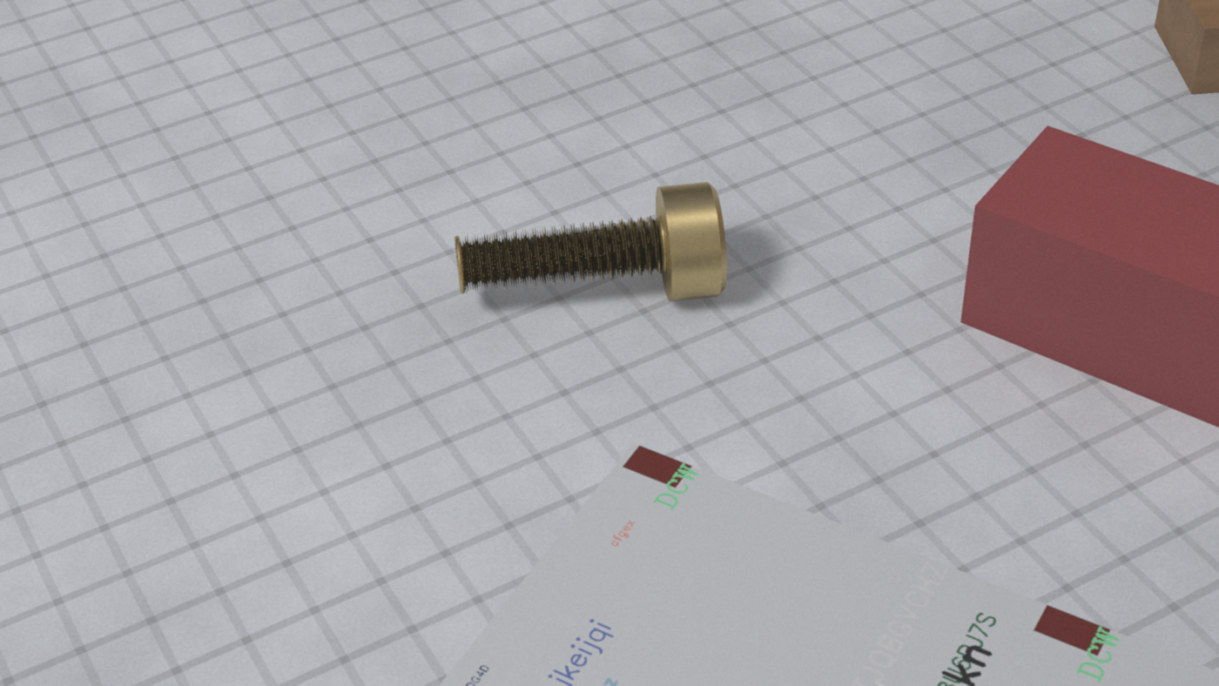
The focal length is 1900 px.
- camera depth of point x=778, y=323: 19.7 inches.
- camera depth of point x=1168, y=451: 18.1 inches.
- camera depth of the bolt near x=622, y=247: 19.6 inches.
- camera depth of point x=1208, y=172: 21.3 inches.
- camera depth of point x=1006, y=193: 18.7 inches.
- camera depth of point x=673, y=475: 16.8 inches.
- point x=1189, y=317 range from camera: 17.8 inches.
